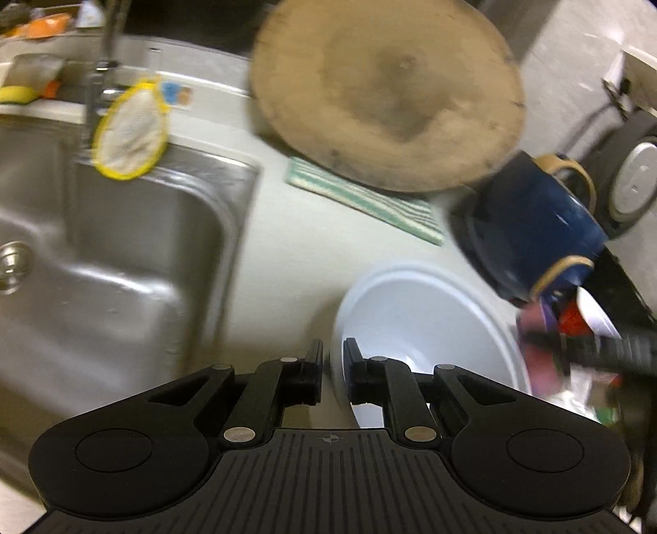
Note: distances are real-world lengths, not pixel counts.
How far would I have to move to get from the spot at pixel [99, 245] to the spot at pixel [189, 196] in a straight line?
Answer: about 17.9 centimeters
Depth estimate for the spot at pixel [208, 460], please.
Answer: about 4.9 centimeters
camera to the spot at pixel [321, 149] distance pls
Answer: about 38.2 centimeters
How far from the spot at pixel [208, 460] is the spot at pixel [492, 209]?
Answer: about 43.1 centimeters
